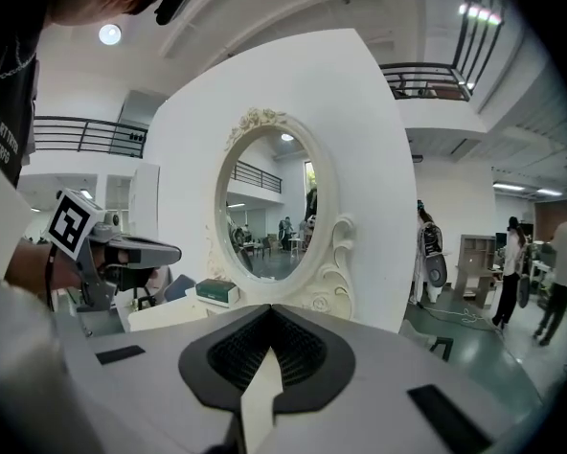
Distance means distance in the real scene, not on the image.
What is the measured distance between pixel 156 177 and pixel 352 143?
6.173 ft

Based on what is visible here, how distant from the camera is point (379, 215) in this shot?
0.33 meters

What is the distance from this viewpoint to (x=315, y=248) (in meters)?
0.38

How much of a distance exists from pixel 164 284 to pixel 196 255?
0.66 meters

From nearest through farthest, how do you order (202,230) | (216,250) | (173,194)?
1. (216,250)
2. (202,230)
3. (173,194)

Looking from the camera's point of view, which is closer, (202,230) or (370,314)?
(370,314)

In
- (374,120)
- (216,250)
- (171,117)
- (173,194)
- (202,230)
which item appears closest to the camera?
(374,120)

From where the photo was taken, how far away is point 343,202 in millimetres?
369

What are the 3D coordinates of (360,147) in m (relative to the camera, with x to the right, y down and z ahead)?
(0.209, -0.213, 0.342)

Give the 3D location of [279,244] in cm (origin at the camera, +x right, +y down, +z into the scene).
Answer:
(-1.5, 6.1, 49.1)

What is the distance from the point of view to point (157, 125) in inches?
64.28

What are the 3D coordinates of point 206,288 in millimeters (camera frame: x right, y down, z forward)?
(-306, 246, 502)

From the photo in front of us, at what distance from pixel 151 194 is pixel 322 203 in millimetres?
1779

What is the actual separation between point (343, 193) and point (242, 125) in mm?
451

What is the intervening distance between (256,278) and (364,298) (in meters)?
0.39

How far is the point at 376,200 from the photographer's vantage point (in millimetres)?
333

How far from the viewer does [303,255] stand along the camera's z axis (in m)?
0.44

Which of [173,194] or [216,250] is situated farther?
[173,194]

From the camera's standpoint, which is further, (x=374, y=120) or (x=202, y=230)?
(x=202, y=230)

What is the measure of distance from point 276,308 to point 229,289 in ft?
1.60

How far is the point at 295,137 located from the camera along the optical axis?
404mm

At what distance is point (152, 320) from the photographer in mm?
432

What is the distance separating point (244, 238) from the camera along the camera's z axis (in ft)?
1.91
